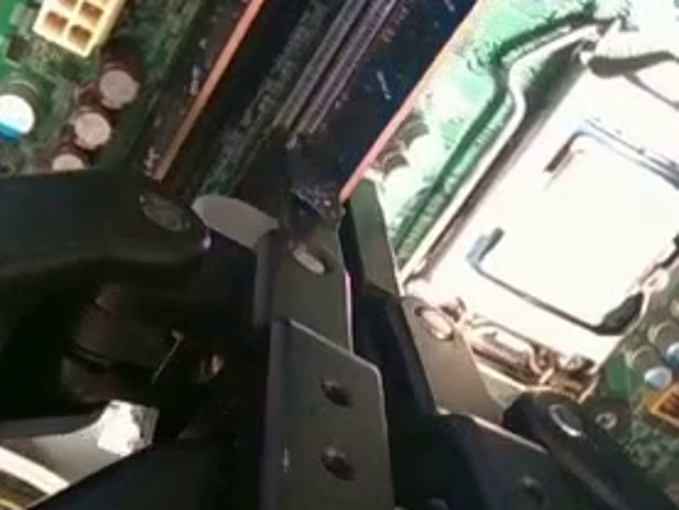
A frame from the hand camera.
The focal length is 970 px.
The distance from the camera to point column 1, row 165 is 7 inches.
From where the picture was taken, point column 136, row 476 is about 3 inches away.
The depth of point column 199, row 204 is 5 inches.
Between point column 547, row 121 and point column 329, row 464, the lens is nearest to point column 329, row 464.
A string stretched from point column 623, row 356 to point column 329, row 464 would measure 6 inches.
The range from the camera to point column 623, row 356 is 8 inches.
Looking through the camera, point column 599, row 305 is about 8 inches away.
